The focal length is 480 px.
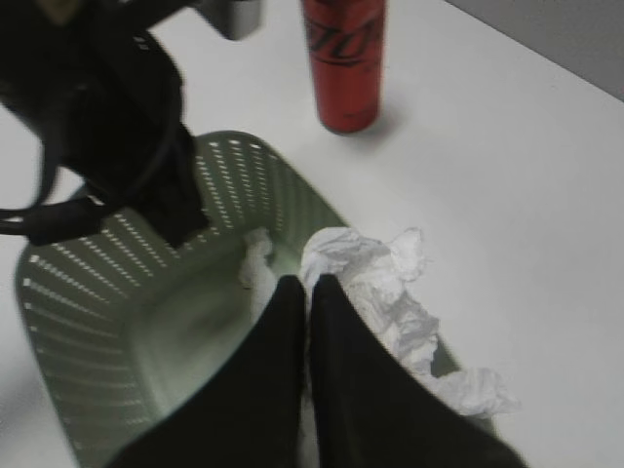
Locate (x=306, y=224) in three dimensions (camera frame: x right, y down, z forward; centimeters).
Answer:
(-0.5, 0.6, 31.9)

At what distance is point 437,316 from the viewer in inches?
12.63

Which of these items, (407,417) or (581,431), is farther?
(581,431)

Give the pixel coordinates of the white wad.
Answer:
(375,283)

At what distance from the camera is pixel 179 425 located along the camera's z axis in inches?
2.50

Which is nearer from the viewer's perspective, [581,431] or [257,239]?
[581,431]

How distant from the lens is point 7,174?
410mm

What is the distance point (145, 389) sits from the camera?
0.313 meters

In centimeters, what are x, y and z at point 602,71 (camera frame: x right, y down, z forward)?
(22.2, -11.2, 37.2)

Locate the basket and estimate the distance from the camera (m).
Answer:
(117, 322), 0.330 m

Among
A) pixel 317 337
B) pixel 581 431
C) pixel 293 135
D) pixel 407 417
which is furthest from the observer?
pixel 293 135

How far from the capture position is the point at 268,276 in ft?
1.095

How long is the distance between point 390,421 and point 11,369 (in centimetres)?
36.2

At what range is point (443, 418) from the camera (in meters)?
0.064

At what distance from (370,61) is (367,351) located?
27.0cm

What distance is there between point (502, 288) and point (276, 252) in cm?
15.7

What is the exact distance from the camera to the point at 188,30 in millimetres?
453

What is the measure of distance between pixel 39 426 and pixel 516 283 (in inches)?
13.08

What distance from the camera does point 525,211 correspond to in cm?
34.4
